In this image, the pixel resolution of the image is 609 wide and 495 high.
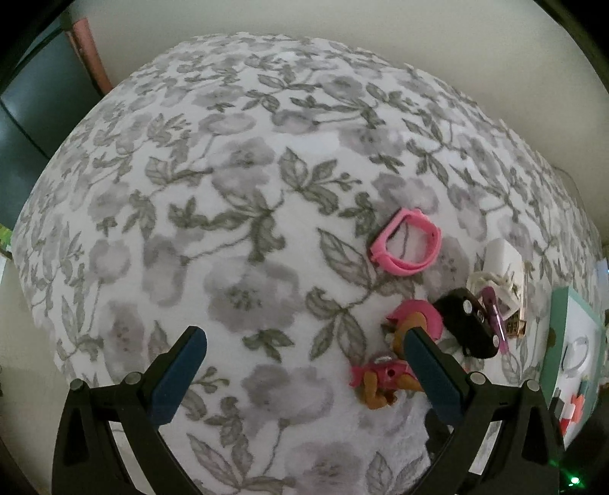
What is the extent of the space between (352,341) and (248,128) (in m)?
0.227

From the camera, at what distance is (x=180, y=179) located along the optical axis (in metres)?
0.194

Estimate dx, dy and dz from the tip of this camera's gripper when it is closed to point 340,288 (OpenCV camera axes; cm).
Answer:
(2.7, -1.5, 3.8)

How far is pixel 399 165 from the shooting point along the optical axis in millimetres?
205

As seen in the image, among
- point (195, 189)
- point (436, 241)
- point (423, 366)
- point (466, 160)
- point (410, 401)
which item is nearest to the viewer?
point (423, 366)

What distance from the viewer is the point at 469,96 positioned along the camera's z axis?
274 millimetres

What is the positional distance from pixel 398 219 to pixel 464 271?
0.083 meters

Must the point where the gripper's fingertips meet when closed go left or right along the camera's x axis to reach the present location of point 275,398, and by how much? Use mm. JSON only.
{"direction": "left", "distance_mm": 20}

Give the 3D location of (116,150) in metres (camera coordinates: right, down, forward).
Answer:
(-0.252, -0.150, 0.213)

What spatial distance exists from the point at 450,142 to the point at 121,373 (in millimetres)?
429

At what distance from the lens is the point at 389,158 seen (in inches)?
8.17

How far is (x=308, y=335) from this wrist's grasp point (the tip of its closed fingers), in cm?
3.3

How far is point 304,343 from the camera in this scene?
156 mm

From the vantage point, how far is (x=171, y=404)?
0.065 metres

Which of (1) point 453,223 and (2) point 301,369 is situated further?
(1) point 453,223

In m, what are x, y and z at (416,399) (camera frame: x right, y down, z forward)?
(0.088, 0.107, 0.144)

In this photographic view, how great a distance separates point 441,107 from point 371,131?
6.42 inches

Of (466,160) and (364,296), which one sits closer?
(364,296)

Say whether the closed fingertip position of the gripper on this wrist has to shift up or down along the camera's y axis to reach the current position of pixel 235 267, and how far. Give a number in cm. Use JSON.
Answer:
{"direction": "up", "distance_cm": 3.1}

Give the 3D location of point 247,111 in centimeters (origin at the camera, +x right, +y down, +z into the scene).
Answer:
(-6.5, -17.3, 22.5)

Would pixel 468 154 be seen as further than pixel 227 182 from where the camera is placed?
Yes

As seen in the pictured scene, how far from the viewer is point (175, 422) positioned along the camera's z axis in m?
0.132

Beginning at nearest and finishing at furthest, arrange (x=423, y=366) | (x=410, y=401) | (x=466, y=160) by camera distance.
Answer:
(x=423, y=366), (x=410, y=401), (x=466, y=160)

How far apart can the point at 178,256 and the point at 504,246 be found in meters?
0.287

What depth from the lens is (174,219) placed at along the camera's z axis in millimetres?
182

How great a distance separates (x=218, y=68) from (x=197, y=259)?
0.334 metres

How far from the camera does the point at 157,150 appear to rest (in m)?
0.208
